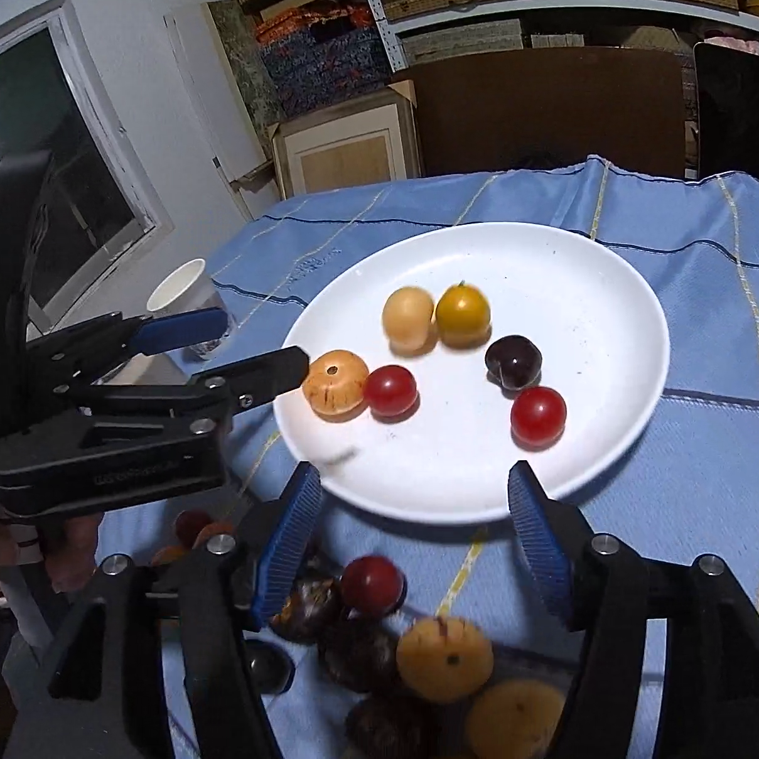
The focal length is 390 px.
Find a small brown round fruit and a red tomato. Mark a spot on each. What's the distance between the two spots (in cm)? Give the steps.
Small brown round fruit: pixel (442, 658), depth ≈ 12.0 cm
Red tomato: pixel (540, 409), depth ≈ 18.3 cm
Difference in the image plane ≈ 10.6 cm
Depth difference = 18.3 − 12.0 = 6.3 cm
Total distance = √(difference in the image plane² + depth difference²) = √(10.6² + 6.3²) = 12.3 cm
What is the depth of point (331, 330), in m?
0.30
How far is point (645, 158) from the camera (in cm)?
83.5
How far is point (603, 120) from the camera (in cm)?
82.2
